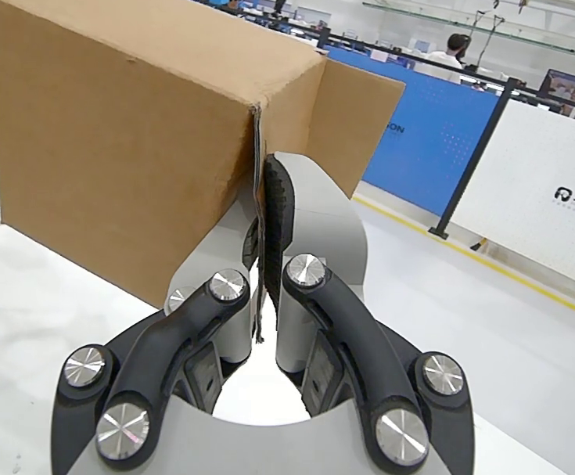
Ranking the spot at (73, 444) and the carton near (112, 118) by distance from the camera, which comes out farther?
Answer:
the carton near (112, 118)
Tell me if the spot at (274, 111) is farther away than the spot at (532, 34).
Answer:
no
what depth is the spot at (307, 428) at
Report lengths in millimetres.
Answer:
67 mm
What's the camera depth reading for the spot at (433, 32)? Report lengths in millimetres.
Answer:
4758 mm
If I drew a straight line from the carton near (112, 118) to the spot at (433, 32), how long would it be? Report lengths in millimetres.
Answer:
5703 mm
